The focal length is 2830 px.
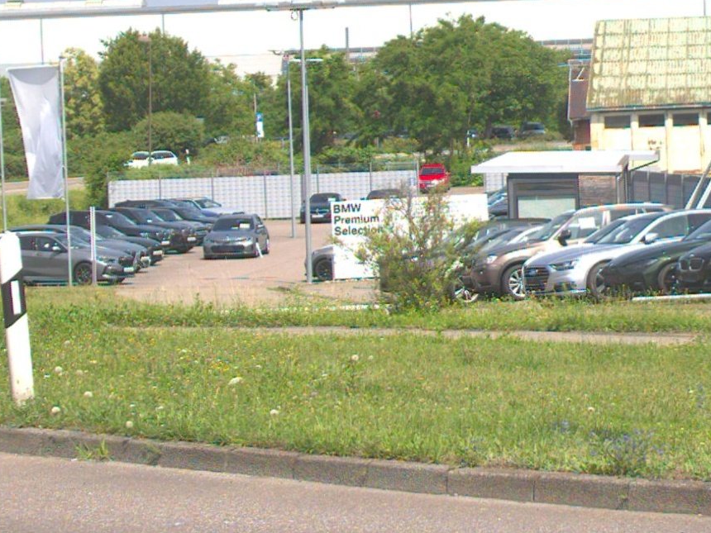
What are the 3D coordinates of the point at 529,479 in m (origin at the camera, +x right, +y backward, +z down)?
(0.76, -12.30, 0.92)

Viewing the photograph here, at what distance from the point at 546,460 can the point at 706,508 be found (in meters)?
1.12

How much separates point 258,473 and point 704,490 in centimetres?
258

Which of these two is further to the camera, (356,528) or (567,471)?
(567,471)

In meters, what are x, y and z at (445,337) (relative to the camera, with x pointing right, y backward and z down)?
(0.80, -25.28, 0.63)

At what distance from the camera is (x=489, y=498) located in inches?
490

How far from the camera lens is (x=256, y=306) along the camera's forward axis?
96.7 ft

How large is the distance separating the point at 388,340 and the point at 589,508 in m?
13.0

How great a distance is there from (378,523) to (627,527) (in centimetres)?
110

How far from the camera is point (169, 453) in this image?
14029 mm

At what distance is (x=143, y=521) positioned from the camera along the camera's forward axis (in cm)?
1208

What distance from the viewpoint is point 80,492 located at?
518 inches

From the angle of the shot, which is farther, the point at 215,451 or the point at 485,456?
the point at 215,451

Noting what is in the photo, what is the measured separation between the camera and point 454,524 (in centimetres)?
1165

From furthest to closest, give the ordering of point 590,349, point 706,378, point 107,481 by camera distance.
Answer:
point 590,349 → point 706,378 → point 107,481

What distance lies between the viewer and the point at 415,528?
1157cm

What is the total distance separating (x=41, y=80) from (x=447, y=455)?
62.5 metres

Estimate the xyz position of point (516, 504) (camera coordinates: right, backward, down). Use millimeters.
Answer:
(700, -12324, 1026)

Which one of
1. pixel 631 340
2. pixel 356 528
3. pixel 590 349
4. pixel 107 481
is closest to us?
pixel 356 528

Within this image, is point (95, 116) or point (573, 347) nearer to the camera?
point (573, 347)

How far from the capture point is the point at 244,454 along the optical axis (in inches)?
540

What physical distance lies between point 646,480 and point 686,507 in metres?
0.38

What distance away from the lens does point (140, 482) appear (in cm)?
1352
